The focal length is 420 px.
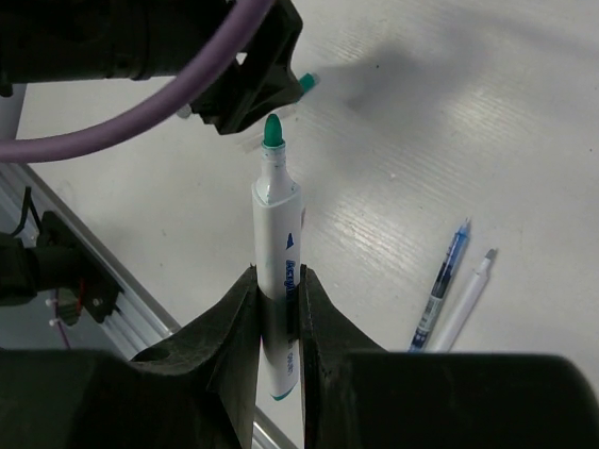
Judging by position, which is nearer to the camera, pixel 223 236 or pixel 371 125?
pixel 371 125

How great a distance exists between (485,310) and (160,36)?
0.285 m

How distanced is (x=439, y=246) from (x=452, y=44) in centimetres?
15.4

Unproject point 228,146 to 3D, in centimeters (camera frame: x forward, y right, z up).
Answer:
(44.0, -7.5, 8.2)

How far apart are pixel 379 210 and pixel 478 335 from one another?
125 millimetres

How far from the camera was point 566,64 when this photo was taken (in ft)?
0.913

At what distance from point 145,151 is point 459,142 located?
1.212 ft

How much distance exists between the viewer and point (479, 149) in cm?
31.0

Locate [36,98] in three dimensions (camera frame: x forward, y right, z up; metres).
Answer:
(0.647, -0.413, 0.198)

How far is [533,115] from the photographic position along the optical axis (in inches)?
11.43

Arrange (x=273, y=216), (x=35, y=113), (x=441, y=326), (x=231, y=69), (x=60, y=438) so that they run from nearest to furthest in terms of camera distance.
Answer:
(x=60, y=438) → (x=273, y=216) → (x=231, y=69) → (x=441, y=326) → (x=35, y=113)

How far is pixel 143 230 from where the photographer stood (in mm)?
526

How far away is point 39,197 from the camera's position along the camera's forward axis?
646 millimetres

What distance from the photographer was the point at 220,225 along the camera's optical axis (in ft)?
1.486

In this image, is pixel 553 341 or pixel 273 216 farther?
pixel 553 341

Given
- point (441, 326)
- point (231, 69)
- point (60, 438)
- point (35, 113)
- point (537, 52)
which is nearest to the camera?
point (60, 438)

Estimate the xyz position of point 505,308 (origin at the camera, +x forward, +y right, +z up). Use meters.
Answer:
(0.307, 0.152, -0.061)

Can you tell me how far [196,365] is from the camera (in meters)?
0.066

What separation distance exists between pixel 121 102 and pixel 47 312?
1.215ft

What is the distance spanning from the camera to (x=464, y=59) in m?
0.312

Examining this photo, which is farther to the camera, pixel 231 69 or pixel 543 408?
pixel 231 69

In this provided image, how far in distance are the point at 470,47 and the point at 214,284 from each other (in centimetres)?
33.5

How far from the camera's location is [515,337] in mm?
304
